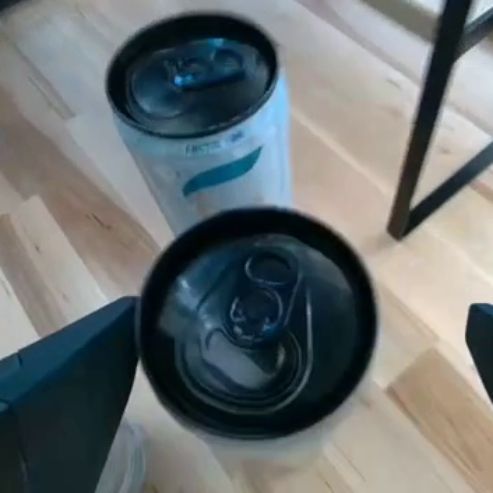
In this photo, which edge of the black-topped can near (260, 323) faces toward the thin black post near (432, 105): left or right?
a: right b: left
a
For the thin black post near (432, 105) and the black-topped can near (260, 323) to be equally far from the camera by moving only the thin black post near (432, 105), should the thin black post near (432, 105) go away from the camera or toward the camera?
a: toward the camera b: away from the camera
a
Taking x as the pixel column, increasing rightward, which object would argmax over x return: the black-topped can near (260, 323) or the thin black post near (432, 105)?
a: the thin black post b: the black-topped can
a
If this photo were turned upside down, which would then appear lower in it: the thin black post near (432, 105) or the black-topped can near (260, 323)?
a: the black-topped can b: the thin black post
b
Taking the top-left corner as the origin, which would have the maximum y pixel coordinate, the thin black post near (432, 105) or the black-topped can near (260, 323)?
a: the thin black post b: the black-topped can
b
